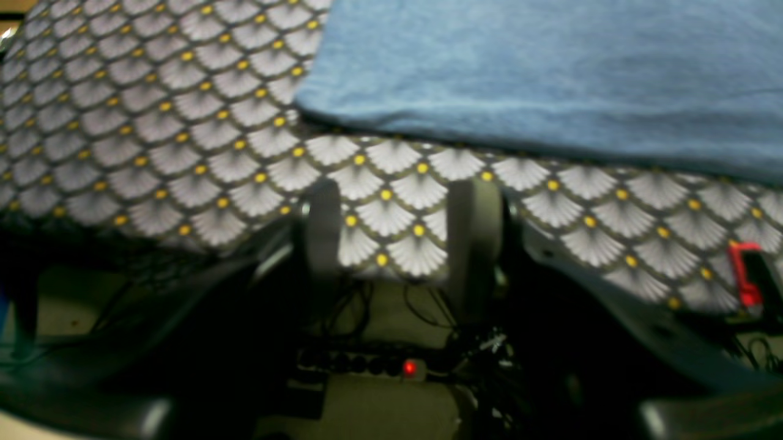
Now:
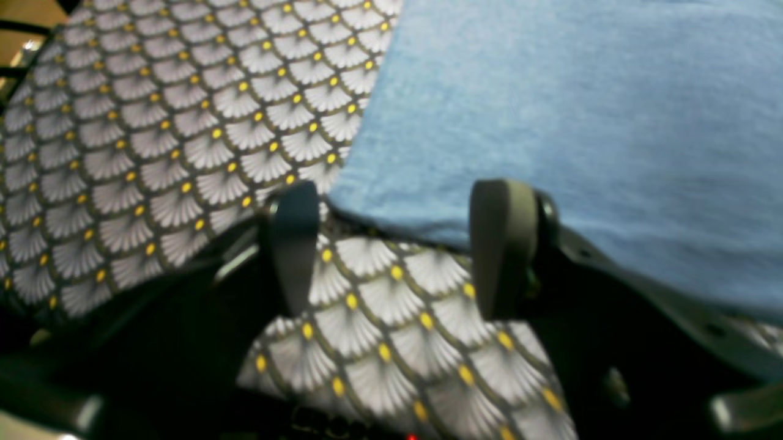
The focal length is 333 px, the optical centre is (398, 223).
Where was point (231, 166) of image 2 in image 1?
[204, 85]
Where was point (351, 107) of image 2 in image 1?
[312, 24]
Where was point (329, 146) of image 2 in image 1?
[294, 61]
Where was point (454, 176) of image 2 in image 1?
[408, 76]
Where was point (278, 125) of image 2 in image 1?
[244, 45]
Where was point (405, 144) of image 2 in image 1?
[363, 51]
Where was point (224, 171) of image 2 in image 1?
[198, 90]
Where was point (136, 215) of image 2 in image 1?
[122, 135]
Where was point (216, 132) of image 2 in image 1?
[186, 55]
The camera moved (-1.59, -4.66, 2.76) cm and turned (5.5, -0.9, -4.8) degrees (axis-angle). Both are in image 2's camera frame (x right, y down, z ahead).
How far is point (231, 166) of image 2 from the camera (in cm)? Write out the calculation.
In image 1: (204, 85)
Lens distortion: small
With the camera's turn undone = (204, 85) rotated by (-5.5, 0.9, 4.8) degrees = (228, 107)
Parallax in y = 107 - 166 = -59 px
Pixels from centre = 107 - 223 = -116 px
Depth = (focal length · move down - pixels from centre · move ahead) / parallax = (333 · (-4.66) - (-116) · 2.76) / (-59) = (-1551.78 - (-320.16)) / (-59) = -1231.62 / (-59) = 20.9 cm
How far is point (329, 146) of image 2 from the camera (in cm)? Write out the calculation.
In image 1: (294, 61)
Lens distortion: small
With the camera's turn undone = (294, 61) rotated by (-5.5, 0.9, 4.8) degrees = (316, 92)
Parallax in y = 92 - 146 = -54 px
Pixels from centre = 92 - 223 = -131 px
Depth = (focal length · move down - pixels from centre · move ahead) / parallax = (333 · (-4.66) - (-131) · 2.76) / (-54) = (-1551.78 - (-361.56)) / (-54) = -1190.22 / (-54) = 22.0 cm
